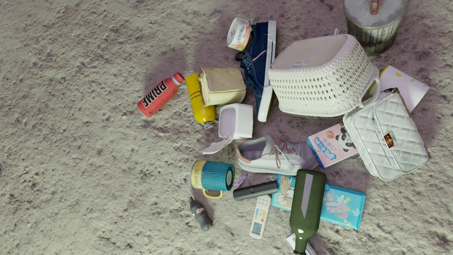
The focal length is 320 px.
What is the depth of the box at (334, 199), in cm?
84.8
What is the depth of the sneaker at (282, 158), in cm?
86.1
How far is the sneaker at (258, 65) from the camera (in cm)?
92.4
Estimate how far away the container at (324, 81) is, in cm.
78.3
